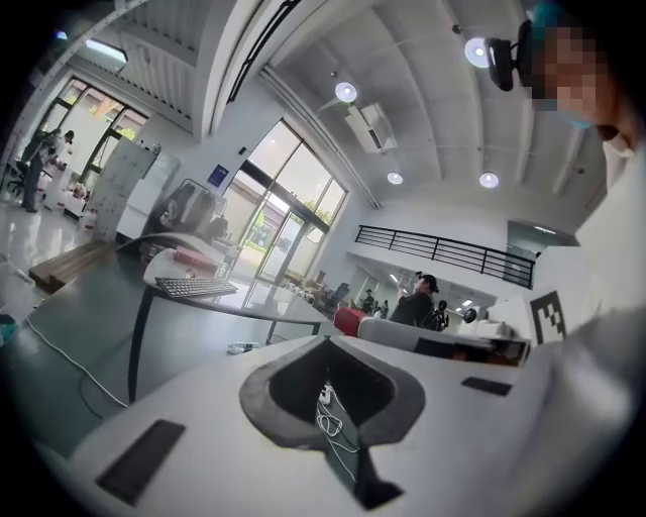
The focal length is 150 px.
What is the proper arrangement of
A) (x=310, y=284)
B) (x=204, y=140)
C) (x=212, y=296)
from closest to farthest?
(x=212, y=296) < (x=204, y=140) < (x=310, y=284)

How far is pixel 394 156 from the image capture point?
4.50 m

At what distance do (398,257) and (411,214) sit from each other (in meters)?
1.84

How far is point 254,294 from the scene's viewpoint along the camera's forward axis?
3.022ft

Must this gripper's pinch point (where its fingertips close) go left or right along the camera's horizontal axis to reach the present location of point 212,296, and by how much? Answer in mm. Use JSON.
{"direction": "left", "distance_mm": 499}

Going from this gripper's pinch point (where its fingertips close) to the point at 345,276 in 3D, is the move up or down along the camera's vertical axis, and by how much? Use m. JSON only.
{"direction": "down", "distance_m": 0.594}

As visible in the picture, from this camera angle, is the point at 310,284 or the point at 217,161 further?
the point at 310,284

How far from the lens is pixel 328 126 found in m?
3.72

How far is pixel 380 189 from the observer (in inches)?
244.30

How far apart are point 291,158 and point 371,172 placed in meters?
3.40

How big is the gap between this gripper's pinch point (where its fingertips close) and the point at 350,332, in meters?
2.01

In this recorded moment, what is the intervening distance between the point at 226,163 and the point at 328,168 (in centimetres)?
336.7

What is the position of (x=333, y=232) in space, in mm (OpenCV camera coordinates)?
(300, -1015, 5418)

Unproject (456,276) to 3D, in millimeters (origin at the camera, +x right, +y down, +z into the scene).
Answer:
(3709, 430, 3517)

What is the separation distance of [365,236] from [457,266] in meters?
3.42

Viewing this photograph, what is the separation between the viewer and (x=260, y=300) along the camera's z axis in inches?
34.70

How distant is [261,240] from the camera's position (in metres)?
4.06

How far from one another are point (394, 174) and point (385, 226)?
1.95 m

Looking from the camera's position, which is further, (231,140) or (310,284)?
(310,284)

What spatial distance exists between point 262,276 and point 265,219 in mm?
1635

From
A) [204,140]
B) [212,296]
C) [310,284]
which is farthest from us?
[310,284]

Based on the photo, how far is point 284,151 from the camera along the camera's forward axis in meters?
3.77

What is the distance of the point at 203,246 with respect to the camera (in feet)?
6.87

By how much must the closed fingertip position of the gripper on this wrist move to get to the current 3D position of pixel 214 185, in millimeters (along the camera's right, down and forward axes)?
(-2380, -1679, 2542)

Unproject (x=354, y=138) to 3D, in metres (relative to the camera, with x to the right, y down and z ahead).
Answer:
(0.977, -4.054, 4.218)

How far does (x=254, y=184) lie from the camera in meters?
3.55

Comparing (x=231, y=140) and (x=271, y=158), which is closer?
(x=231, y=140)
